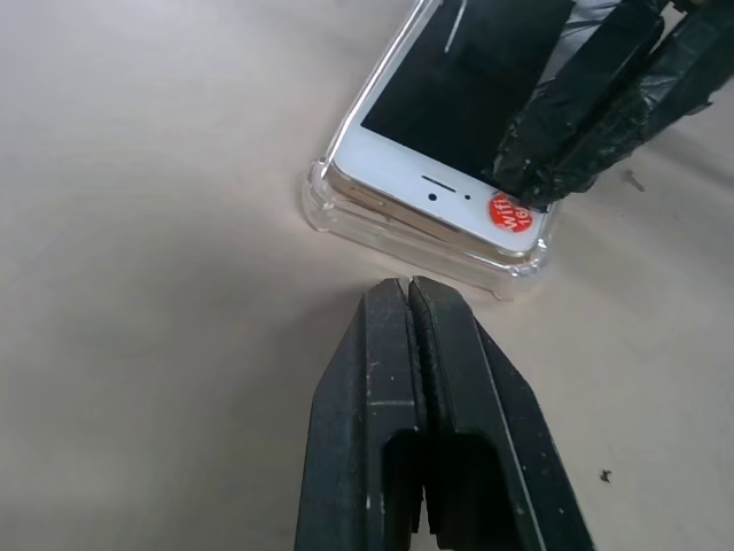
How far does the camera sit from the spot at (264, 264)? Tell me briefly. About 11.7 cm from the camera.
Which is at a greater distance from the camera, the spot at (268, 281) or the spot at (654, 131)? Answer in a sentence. The spot at (268, 281) is the farther one.
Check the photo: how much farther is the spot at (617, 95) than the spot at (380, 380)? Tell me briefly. About 2.8 cm.
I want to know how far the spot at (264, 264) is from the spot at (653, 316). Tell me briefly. Somewhere around 10.1 cm.
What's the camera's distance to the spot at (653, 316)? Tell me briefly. About 11.6 cm from the camera.
